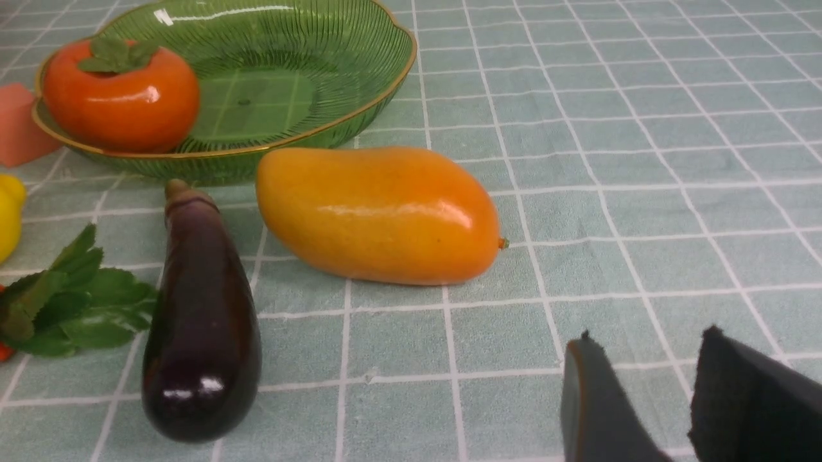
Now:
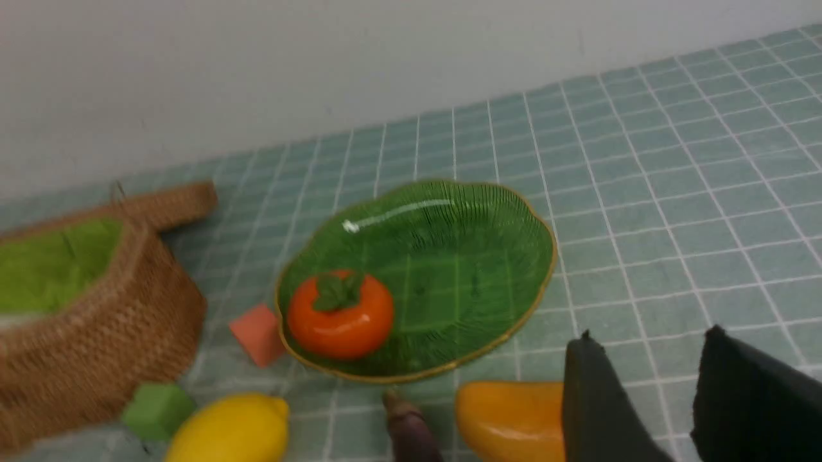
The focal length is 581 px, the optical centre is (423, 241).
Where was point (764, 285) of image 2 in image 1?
[639, 119]
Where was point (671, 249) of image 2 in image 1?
[544, 85]
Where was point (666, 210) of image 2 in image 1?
[543, 53]
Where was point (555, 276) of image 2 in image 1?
[412, 99]
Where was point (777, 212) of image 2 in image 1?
[657, 63]
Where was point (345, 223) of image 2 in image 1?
[159, 13]
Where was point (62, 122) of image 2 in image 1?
out of view
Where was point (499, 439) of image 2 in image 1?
[307, 208]
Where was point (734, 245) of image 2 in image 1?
[612, 85]
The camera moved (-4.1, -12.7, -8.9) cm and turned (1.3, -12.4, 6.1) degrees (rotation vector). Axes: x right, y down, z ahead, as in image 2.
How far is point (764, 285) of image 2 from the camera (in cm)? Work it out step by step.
Same point in image 1: (639, 119)
Lens distortion: small
With the camera's turn undone = (639, 119) rotated by (-1.3, 12.4, -6.1) degrees = (780, 88)
Disparity in y = 88 - 285 = -197 px
Pixels from centre = 88 - 241 = -153 px
Depth = (focal length * move down - pixels from centre * move ahead) / disparity = (581 * (-12.7) - (-153) * (-8.9)) / (-197) = (-7378.7 - 1361.7) / (-197) = -8740.4 / (-197) = 44.4 cm
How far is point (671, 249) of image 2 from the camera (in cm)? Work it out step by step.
Same point in image 1: (544, 85)
Lens distortion: small
With the camera's turn undone = (544, 85) rotated by (-1.3, 12.4, -6.1) degrees = (664, 69)
Disparity in y = 69 - 249 = -180 px
Pixels from centre = 69 - 241 = -172 px
Depth = (focal length * move down - pixels from centre * move ahead) / disparity = (581 * (-12.7) - (-172) * (-8.9)) / (-180) = (-7378.7 - 1530.8) / (-180) = -8909.5 / (-180) = 49.5 cm
